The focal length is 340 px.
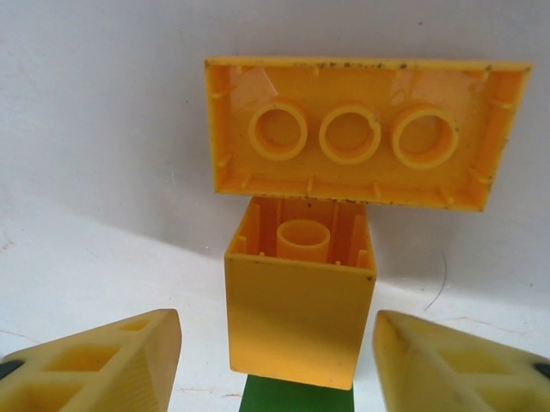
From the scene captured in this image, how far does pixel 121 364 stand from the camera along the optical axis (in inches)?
2.49

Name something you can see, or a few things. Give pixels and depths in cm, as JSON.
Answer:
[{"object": "small yellow cube brick", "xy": [301, 318], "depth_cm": 7.6}, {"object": "green brick", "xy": [296, 399], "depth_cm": 9.1}, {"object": "flat yellow brick", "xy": [361, 133], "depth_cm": 7.8}]

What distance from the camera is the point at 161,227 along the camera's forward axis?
10.7cm

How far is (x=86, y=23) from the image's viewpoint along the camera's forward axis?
0.082 meters

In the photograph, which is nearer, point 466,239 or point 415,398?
point 415,398

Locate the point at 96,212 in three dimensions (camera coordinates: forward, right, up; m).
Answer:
(0.108, -0.057, -0.002)

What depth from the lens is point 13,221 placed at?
11.6 centimetres

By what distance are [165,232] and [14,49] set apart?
6.3cm

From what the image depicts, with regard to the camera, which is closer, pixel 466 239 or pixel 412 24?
pixel 412 24

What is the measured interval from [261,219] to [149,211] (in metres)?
0.036

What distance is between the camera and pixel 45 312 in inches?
5.37

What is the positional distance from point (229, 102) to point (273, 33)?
0.018 meters

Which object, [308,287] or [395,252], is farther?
[395,252]

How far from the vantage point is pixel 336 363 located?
0.080 metres

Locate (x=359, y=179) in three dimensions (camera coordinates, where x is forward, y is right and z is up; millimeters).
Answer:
(81, 21, 6)

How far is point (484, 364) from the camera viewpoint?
0.070 meters

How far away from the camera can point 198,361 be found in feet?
0.443

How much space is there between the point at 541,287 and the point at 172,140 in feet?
0.370
